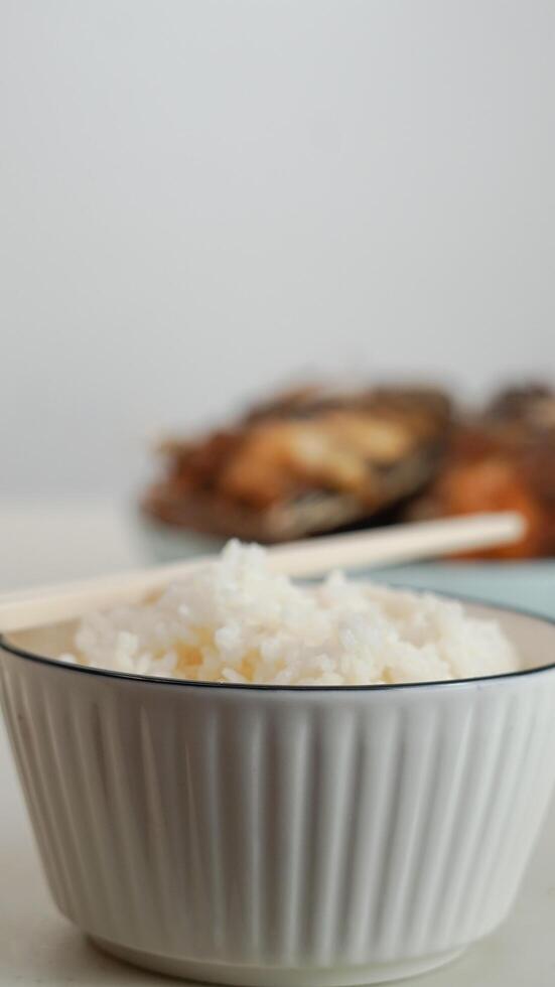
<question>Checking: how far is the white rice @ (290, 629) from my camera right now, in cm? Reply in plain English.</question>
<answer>Roughly 42.9 centimetres.</answer>
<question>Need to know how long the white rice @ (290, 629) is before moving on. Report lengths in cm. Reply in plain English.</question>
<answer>Around 8.8 centimetres, longest side.</answer>
